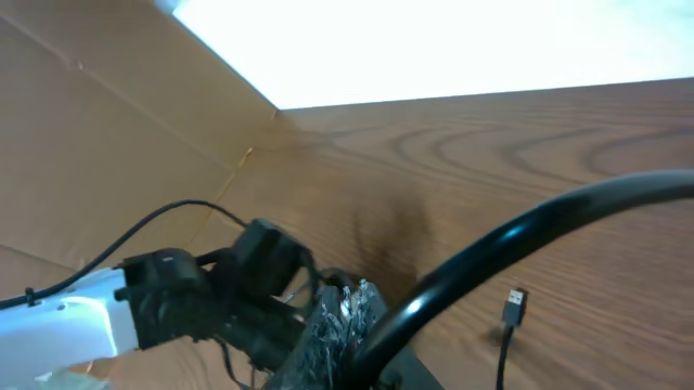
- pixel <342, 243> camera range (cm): 55.9
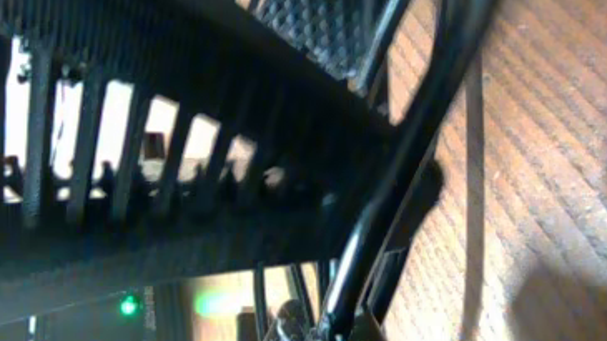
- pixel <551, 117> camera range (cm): 8.8
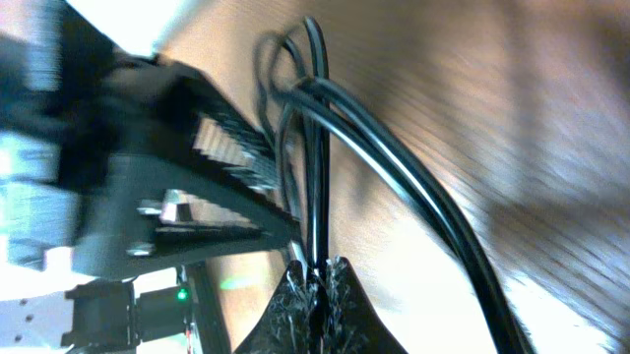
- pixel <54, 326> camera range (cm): 33.9
